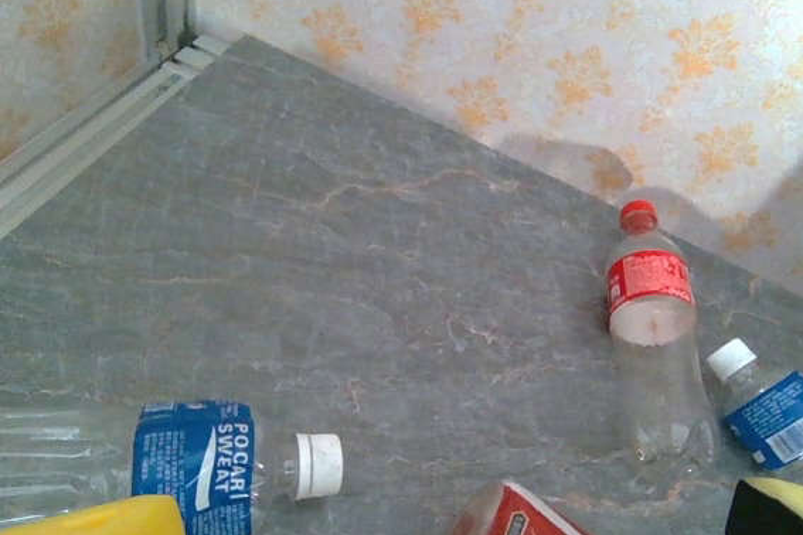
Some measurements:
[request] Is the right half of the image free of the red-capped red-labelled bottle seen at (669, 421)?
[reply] No.
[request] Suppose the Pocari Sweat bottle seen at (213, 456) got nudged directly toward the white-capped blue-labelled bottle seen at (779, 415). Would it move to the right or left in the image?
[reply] Right.
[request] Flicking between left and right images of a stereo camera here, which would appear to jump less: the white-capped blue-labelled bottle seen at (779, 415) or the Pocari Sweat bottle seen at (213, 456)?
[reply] The white-capped blue-labelled bottle.
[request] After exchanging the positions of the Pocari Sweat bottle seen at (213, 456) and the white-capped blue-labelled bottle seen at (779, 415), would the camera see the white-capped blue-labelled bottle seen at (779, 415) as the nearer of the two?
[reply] Yes.
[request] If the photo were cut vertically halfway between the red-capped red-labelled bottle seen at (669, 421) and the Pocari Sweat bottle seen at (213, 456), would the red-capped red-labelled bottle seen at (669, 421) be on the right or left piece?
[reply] Right.
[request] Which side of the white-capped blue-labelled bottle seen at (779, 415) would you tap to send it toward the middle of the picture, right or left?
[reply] Right.
